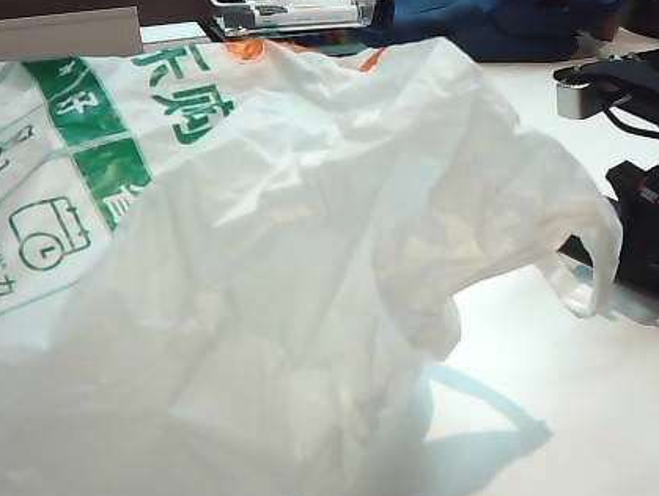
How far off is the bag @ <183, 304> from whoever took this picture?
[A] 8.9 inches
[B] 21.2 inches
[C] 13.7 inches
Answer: A
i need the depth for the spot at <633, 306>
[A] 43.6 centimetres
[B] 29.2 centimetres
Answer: A
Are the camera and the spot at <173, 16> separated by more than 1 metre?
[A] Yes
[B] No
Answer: B
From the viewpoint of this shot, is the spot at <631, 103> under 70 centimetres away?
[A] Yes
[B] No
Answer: A
